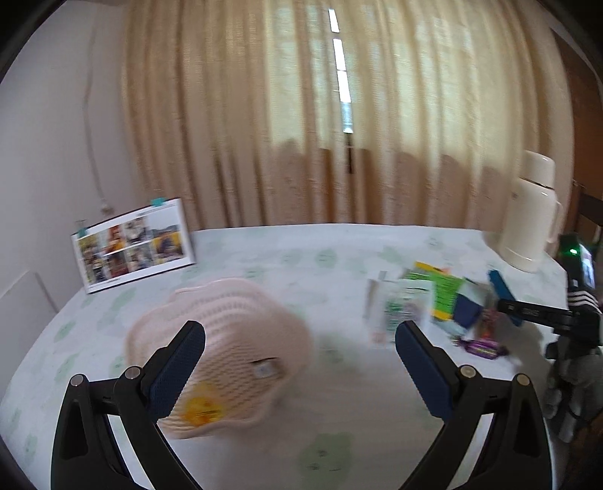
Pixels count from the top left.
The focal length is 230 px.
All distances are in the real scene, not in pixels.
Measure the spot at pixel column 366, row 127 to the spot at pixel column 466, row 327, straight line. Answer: Approximately 0.775 m.
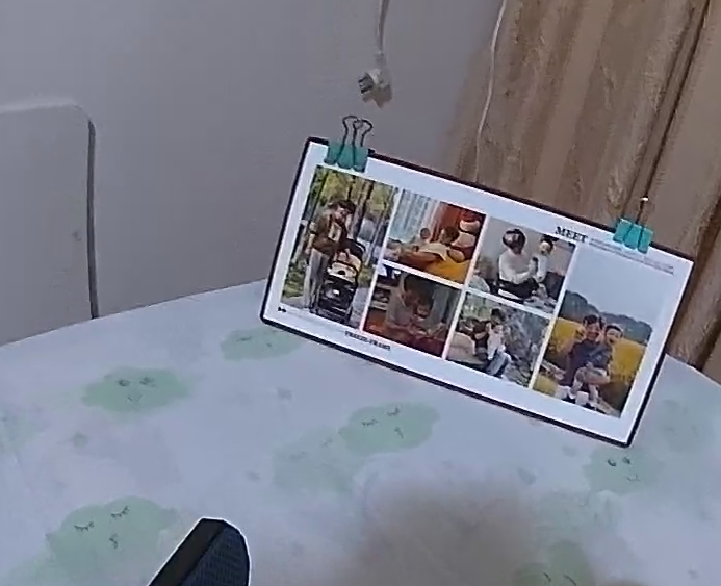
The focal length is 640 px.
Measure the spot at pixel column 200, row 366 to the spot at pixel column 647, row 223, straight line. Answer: Approximately 0.749 m.
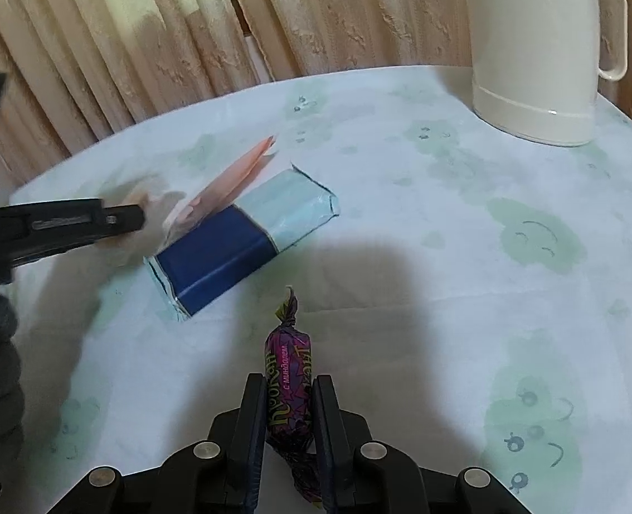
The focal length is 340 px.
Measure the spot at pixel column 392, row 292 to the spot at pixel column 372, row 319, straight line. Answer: Approximately 0.018 m.
